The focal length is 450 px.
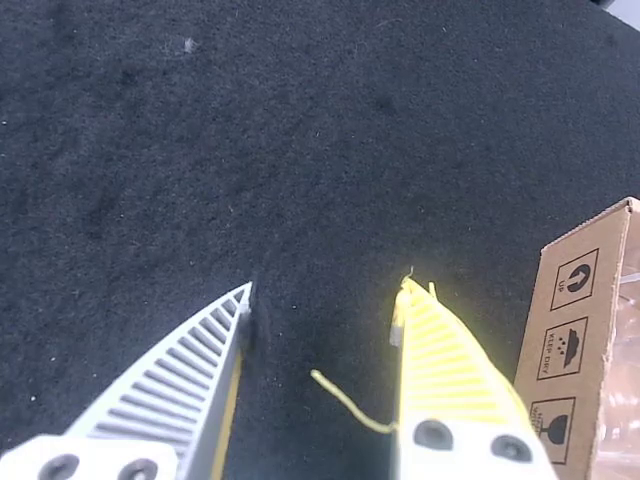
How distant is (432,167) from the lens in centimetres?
23.6

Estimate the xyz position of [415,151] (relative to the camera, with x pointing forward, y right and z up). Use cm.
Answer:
(23.8, 5.6, 4.3)

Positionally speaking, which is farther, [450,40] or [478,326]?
[450,40]

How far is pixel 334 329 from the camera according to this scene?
189mm

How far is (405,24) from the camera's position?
0.916 ft

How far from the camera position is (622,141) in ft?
0.93

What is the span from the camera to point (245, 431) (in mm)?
167

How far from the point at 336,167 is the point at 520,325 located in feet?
0.37

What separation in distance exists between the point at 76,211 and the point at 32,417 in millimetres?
78

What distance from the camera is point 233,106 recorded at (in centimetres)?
22.4

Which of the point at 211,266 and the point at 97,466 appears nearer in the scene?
the point at 97,466

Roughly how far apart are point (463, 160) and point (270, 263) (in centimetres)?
12.1

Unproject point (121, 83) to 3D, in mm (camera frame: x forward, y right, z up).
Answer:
(215, -88, 71)

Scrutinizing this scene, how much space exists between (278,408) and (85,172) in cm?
12.6

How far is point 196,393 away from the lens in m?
0.09

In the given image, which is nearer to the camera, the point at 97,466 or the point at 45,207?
the point at 97,466

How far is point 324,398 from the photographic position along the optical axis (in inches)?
7.00

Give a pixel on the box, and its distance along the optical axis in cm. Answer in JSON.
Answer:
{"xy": [589, 329], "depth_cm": 16.4}
